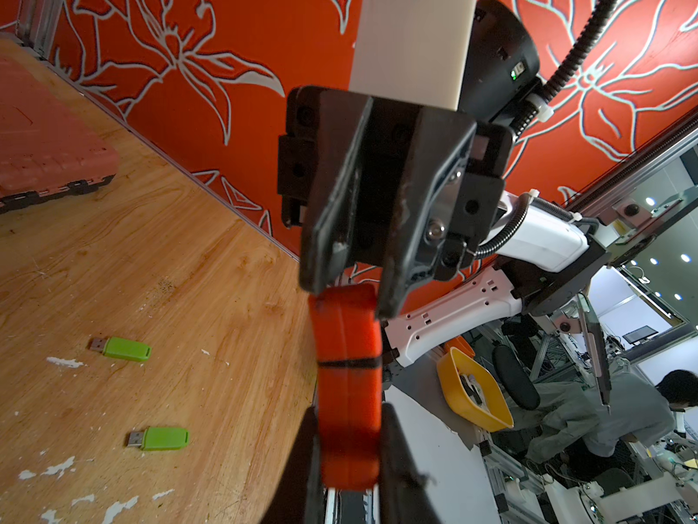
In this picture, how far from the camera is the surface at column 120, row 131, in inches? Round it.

21 inches.

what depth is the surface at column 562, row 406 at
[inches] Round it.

88 inches.

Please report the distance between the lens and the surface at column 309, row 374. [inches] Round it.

20 inches.

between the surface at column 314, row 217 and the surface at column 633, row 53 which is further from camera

The surface at column 633, row 53.

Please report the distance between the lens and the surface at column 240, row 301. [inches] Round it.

20 inches.

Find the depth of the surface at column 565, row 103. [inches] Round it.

22 inches.

